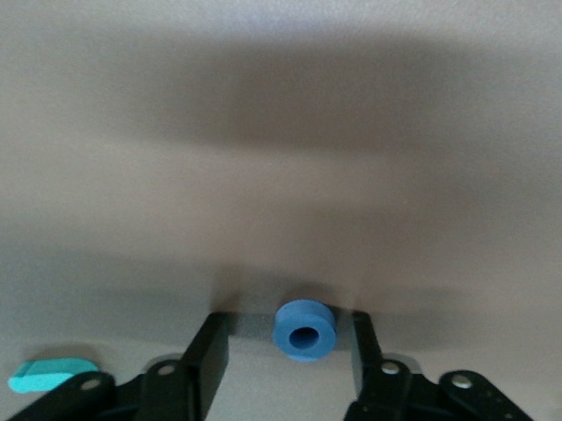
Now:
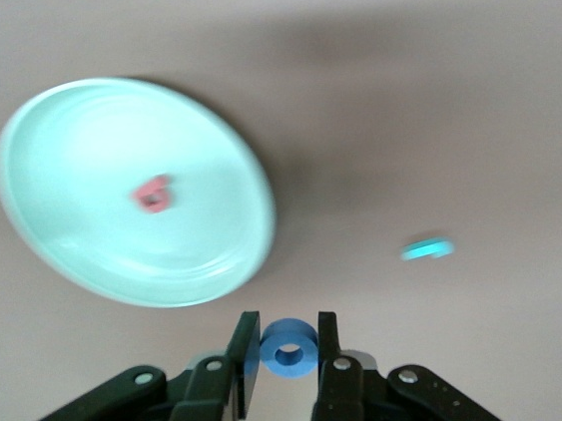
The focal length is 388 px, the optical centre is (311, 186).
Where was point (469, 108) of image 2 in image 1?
[90, 115]
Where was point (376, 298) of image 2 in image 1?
out of view
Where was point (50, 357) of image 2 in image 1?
out of view
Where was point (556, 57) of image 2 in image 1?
[266, 44]
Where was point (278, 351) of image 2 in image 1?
moved
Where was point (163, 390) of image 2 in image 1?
on the gripper
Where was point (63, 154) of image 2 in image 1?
out of view
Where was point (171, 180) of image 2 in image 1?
out of view
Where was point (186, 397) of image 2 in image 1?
on the gripper
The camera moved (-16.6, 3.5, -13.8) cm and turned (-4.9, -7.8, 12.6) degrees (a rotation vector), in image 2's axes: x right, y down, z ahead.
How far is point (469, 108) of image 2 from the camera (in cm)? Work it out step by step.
In image 1: (90, 115)
Lens distortion: small
With the camera's turn undone = (90, 115) rotated by (4.9, 7.8, -12.6) degrees = (140, 128)
Disparity in x = 140 - 469 = -329 px
Pixels from centre = 140 - 311 = -171 px
Depth = (focal length · move right - pixels from centre · move ahead) / disparity = (388 · (-16.6) - (-171) · (-13.8)) / (-329) = (-6440.8 - 2359.8) / (-329) = -8800.6 / (-329) = 26.7 cm
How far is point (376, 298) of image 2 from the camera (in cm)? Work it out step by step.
In image 1: out of view, so can't triangulate
Depth by eye ≈ 35.6 cm
